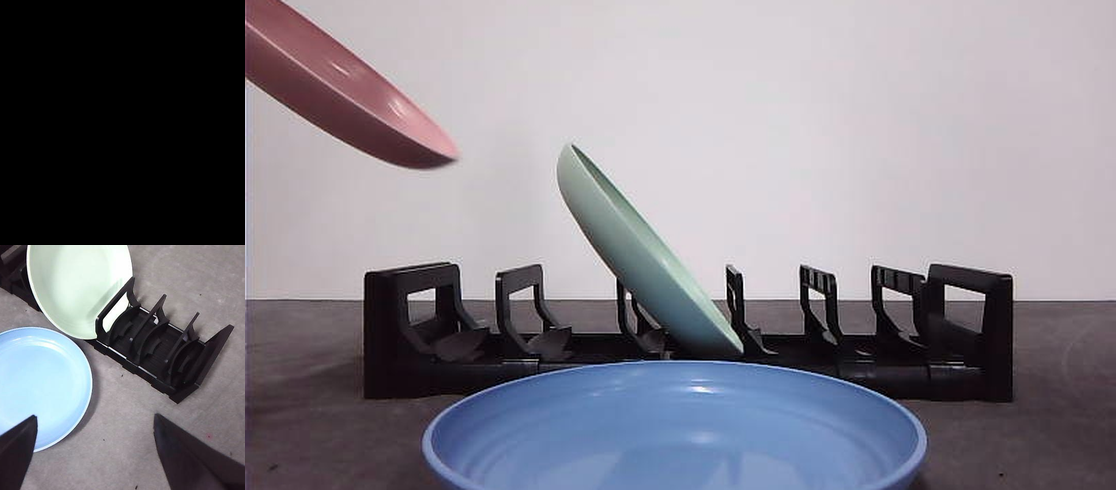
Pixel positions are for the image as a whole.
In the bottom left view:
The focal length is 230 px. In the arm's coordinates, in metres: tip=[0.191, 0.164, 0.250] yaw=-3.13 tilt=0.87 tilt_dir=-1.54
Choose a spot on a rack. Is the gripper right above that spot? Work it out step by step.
Rack: at (157, 352)
Where the gripper would land: (98, 465)
Offset right in the image ≈ 0.101 m
Offset up in the image ≈ 0.177 m
Image right, in the arm's axes = (cos(yaw), sin(yaw)) = (cos(-3.13), sin(-3.13)) = (-1.000, -0.012)
Image up, in the arm's axes = (-sin(yaw), cos(yaw)) = (0.012, -1.000)
Move = offset right × image right + offset up × image up = 0.101 × (-1.000, -0.012) + 0.177 × (0.012, -1.000) = (-0.099, -0.178) m
New position = tip + move = (0.191, 0.164) + (-0.099, -0.178) = (0.092, -0.014) m
Distance to move = √((-0.099)² + (-0.178)²) = 0.204 m
Lined up (within 0.02 m)? 0.204 ≥ 0.02, so no
